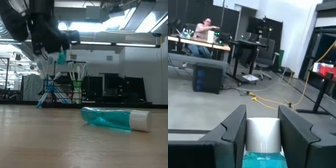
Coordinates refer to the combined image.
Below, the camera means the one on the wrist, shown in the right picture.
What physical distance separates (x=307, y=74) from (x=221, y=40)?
10.545ft

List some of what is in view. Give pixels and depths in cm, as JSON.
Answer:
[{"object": "small tube", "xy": [263, 140], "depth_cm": 8.8}]

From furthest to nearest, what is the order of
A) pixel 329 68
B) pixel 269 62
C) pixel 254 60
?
pixel 269 62, pixel 254 60, pixel 329 68

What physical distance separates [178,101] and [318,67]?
2.219m

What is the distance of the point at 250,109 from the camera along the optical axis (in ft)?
7.945

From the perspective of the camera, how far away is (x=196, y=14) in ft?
13.303

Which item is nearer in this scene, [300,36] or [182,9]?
[182,9]

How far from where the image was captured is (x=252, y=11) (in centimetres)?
496.3

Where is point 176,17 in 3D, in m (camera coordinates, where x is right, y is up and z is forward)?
(-1.987, 1.763, 3.899)

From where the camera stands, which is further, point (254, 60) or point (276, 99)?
point (254, 60)

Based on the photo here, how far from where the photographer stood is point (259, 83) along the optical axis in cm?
379.8

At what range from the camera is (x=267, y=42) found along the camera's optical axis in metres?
3.499

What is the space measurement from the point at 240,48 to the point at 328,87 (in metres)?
2.570

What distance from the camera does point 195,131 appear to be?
64.95 inches

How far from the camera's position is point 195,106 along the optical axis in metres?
2.141

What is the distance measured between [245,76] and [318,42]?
2.706 metres

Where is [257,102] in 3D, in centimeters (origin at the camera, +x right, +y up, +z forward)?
(10.1, -33.9, 271.3)

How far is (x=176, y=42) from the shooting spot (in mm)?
2505
